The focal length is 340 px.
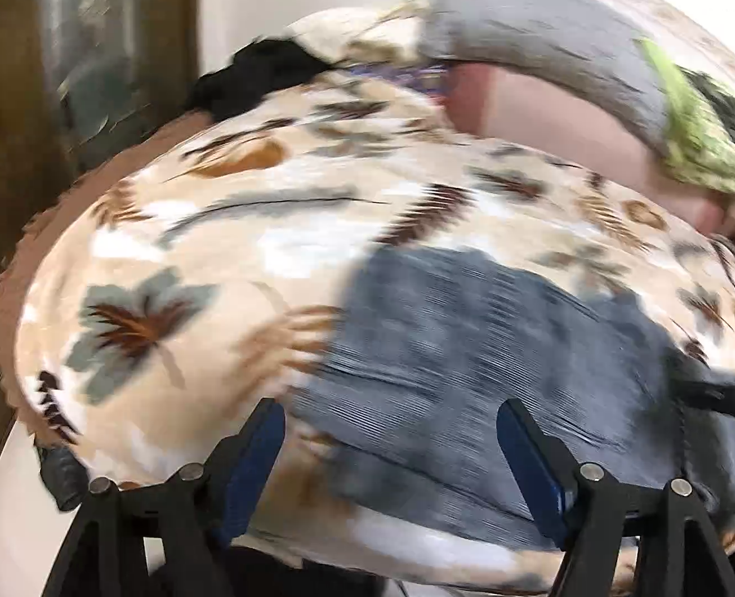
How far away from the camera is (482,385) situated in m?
0.185

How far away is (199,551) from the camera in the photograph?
0.046m

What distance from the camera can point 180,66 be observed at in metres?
0.825

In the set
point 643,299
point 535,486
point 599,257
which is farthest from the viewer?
point 599,257

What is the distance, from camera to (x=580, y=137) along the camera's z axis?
22.79 inches

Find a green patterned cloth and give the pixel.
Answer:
[714, 154]

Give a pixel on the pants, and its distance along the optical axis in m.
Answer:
(491, 377), 0.188 m

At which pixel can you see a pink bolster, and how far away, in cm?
[546,115], 58.3 cm

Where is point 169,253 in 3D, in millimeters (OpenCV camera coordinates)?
(-193, -45, 290)

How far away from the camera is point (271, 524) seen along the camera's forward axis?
0.542 feet

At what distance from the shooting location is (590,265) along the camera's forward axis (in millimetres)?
363

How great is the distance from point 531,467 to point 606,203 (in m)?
0.625

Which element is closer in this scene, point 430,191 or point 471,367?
point 471,367

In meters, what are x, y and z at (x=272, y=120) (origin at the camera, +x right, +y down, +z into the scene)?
(-0.176, -0.325, 0.548)

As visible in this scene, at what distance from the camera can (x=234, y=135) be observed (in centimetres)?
48.1

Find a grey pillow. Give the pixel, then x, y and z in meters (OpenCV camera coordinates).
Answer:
(530, 36), at (0.318, -0.543, 0.486)

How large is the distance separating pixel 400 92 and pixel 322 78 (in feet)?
0.617

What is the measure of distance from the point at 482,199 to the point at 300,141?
275 millimetres

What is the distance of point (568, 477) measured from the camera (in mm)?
64

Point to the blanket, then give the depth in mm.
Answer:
(178, 276), 272 mm

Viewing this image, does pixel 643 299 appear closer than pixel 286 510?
No

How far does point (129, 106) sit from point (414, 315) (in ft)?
3.575
